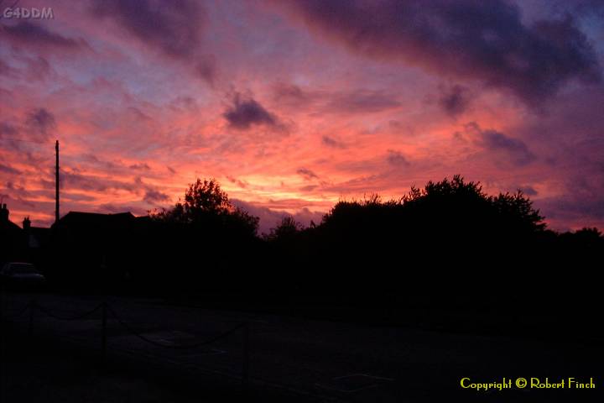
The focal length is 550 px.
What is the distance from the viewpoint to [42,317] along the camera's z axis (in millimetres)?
20641

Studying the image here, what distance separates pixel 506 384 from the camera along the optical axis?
946 cm

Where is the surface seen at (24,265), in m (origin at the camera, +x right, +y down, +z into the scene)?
(-19.79, 4.58, 39.28)

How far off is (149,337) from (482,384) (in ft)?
31.9

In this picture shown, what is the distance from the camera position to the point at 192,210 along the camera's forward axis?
2544 inches

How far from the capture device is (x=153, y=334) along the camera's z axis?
639 inches

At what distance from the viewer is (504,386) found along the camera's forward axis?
9.30m

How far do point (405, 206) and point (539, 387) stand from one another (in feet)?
94.3

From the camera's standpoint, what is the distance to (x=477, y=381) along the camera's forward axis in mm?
9641

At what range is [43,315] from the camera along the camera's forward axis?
21.6m

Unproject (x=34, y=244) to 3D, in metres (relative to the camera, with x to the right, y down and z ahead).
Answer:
(-36.81, 5.95, 75.81)

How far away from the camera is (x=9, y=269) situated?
3844 centimetres

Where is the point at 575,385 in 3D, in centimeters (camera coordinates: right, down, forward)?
(462, 310, 927)

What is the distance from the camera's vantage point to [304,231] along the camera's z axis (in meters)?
40.8

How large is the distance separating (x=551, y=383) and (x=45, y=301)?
2681cm

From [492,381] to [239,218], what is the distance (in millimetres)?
52721
